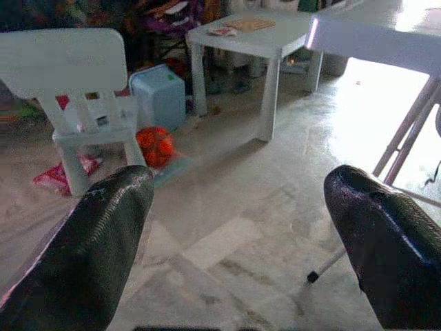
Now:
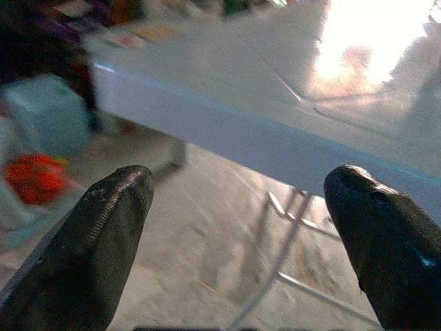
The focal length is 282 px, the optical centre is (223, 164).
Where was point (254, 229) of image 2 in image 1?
hidden
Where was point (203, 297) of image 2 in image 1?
[298, 244]
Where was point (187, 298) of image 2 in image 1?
[284, 243]
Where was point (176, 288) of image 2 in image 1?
[274, 235]
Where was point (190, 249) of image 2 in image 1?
[283, 207]
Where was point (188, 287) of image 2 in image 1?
[285, 236]
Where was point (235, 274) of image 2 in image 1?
[325, 228]
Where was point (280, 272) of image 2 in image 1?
hidden
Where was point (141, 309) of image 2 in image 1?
[247, 248]
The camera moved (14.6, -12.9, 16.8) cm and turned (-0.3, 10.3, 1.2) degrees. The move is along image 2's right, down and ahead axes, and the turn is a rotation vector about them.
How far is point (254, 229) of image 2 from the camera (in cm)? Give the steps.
In image 1: hidden, so can't triangulate
Estimated depth ≈ 103.3 cm
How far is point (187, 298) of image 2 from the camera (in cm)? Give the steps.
In image 1: (284, 243)
Lens distortion: small
Corrected for the turn = (284, 243) rotated by (0.3, -10.3, -1.2) degrees = (234, 239)
Parallax in y = 239 - 298 = -59 px
Pixels from centre = 239 - 164 = 75 px
Depth = (focal length · move down - pixels from centre · move ahead) / parallax = (282 · (-12.9) - 75 · 16.8) / (-59) = (-3637.8 - 1260) / (-59) = -4897.8 / (-59) = 83.0 cm
